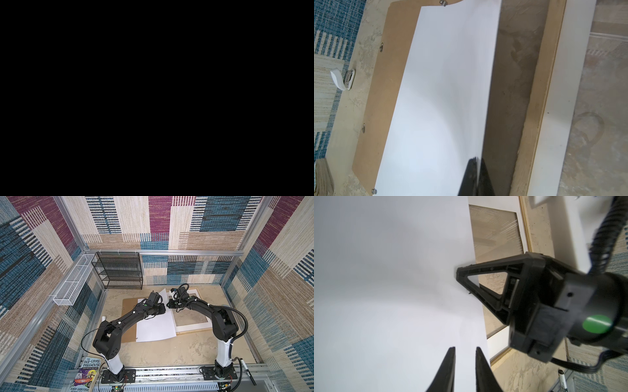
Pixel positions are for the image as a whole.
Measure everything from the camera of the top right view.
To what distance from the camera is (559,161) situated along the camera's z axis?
148 mm

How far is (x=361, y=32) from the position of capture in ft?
1.445

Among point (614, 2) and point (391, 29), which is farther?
point (391, 29)

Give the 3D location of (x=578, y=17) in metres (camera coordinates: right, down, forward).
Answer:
(0.108, -0.076, 0.136)

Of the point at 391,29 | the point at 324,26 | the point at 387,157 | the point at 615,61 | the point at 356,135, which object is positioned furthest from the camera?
the point at 324,26

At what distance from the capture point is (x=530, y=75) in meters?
0.168

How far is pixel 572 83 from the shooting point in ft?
0.463

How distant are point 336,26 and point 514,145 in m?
0.641

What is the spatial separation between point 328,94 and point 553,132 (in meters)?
0.696

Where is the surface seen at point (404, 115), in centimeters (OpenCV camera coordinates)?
(-12.7, 3.1, 28.8)

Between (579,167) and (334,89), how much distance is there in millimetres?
714

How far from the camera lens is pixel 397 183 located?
28.3cm

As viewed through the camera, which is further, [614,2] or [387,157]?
[387,157]

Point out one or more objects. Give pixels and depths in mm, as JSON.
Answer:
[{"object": "white mat", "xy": [570, 70], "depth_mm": 142}]

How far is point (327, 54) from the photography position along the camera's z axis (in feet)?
1.598

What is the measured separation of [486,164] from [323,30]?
2.021 ft

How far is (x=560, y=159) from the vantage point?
147mm

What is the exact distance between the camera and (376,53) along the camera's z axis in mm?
377
